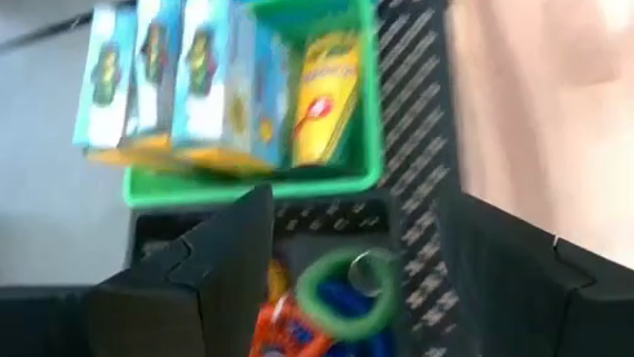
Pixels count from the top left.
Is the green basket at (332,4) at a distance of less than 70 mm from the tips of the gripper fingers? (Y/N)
N
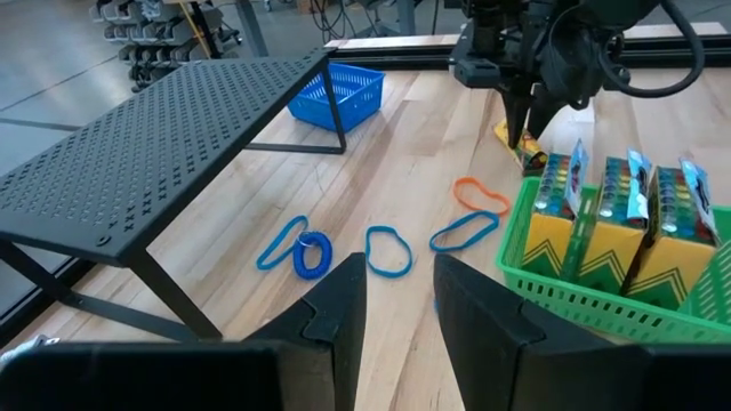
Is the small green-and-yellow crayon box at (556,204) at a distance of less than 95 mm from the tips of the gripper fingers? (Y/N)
N
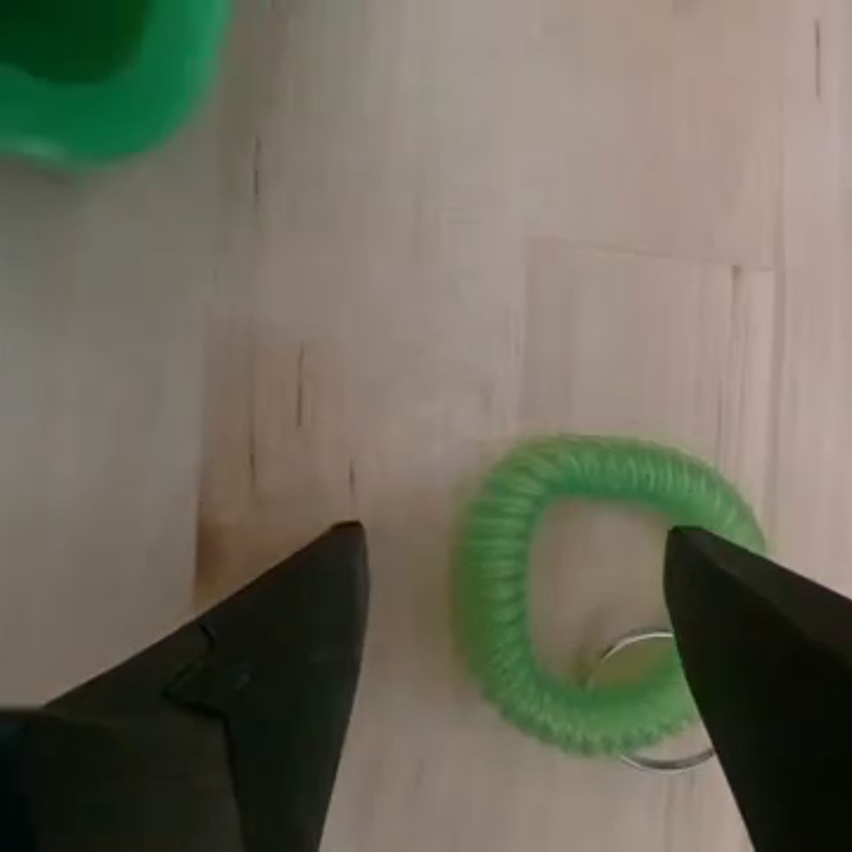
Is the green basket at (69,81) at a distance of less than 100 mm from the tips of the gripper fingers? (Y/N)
Y
